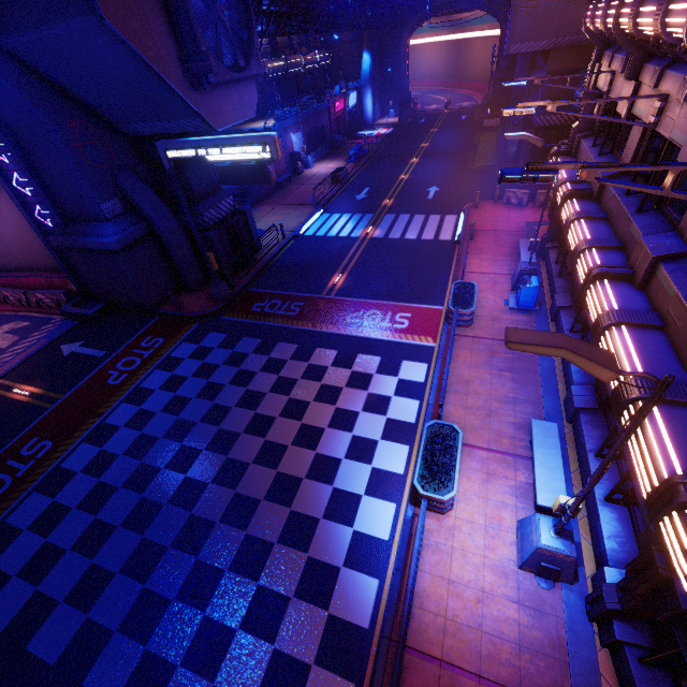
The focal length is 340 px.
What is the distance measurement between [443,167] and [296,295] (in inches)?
877

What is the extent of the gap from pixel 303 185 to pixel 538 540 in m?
31.7

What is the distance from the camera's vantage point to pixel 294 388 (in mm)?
12898

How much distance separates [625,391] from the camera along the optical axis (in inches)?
214

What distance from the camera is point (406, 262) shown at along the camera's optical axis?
62.5ft

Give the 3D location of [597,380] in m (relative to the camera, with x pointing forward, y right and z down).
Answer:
(9.90, 7.32, 1.07)

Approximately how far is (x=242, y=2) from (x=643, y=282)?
17.5 m

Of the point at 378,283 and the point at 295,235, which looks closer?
the point at 378,283

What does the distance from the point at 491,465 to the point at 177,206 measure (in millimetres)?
18697

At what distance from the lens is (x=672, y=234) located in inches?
276

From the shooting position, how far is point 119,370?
48.7 feet

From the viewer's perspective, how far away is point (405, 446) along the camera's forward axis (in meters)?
10.5

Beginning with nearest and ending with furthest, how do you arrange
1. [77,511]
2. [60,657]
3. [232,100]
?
[60,657] → [77,511] → [232,100]

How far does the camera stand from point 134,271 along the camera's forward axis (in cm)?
1667

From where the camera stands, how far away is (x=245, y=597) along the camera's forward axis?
805 centimetres

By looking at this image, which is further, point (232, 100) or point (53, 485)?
point (232, 100)

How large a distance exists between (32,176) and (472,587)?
71.6 feet

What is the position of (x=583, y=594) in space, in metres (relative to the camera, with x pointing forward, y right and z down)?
(7.22, 5.04, 5.27)

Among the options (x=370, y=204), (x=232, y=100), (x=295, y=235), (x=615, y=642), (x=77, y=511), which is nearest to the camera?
(x=615, y=642)

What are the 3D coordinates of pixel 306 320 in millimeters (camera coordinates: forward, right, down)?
(16047, -1730, -1078)

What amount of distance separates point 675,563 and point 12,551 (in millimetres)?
14516

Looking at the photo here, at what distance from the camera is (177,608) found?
805 centimetres

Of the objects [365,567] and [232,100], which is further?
[232,100]
